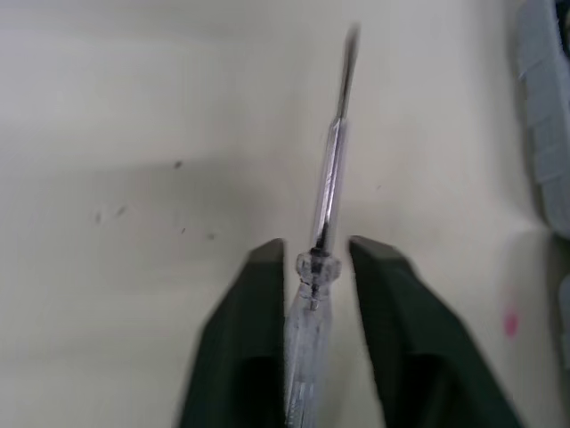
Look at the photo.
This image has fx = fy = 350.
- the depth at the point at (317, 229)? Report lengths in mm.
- 119 mm
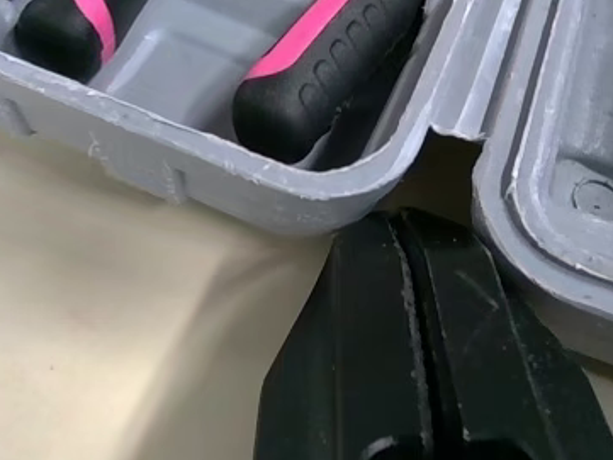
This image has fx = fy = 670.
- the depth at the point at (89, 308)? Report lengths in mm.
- 95 mm
